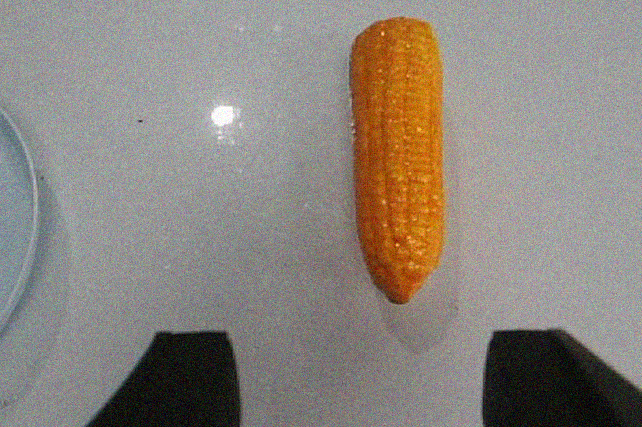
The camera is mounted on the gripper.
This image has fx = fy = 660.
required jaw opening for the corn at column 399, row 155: 0.040 meters
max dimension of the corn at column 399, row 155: 0.132 meters
